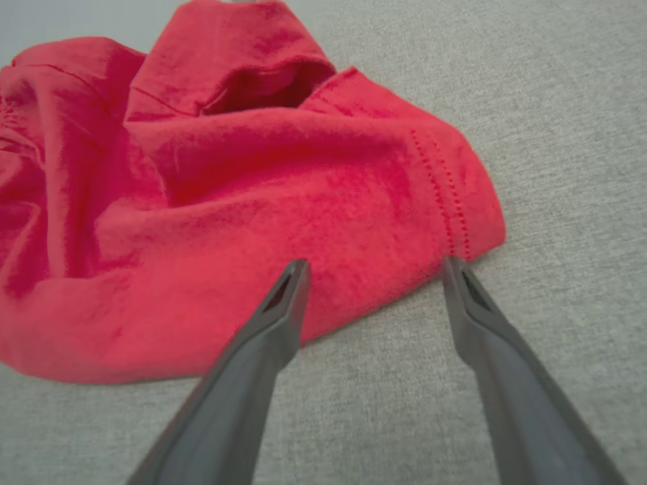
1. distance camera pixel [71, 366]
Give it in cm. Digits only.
13.7
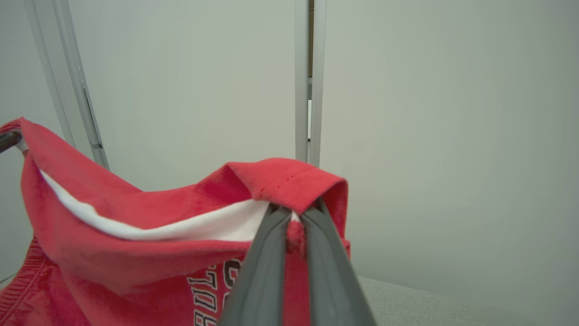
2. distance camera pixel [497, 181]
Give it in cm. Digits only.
54.0
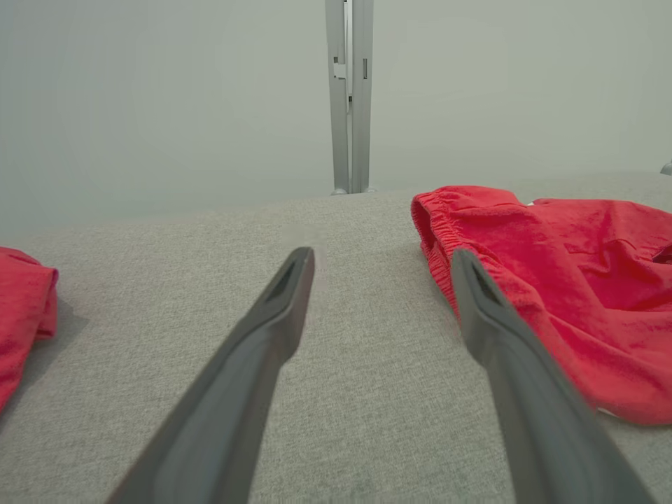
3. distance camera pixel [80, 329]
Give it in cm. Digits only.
25.6
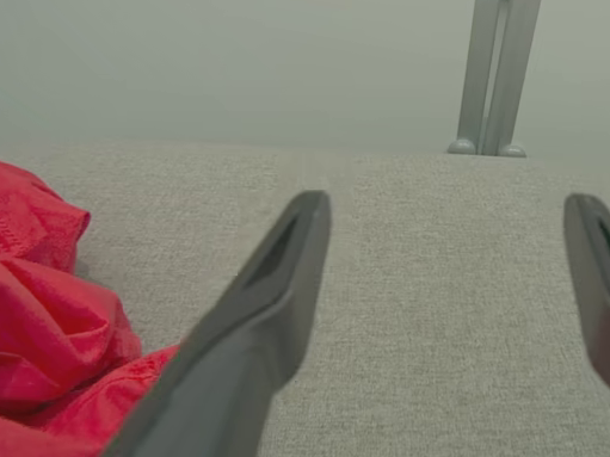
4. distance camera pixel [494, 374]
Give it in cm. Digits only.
26.9
